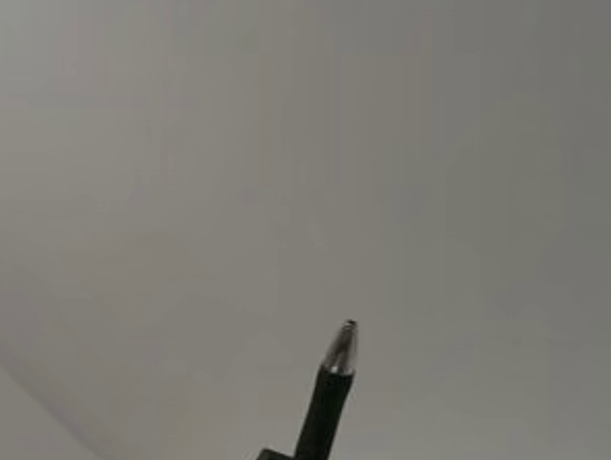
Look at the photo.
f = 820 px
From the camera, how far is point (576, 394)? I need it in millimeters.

~442 mm

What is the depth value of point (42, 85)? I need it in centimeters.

~48 cm

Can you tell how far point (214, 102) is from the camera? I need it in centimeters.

~42 cm

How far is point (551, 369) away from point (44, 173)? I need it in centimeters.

~34 cm

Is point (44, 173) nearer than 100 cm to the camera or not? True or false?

true

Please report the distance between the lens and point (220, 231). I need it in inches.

~20 in

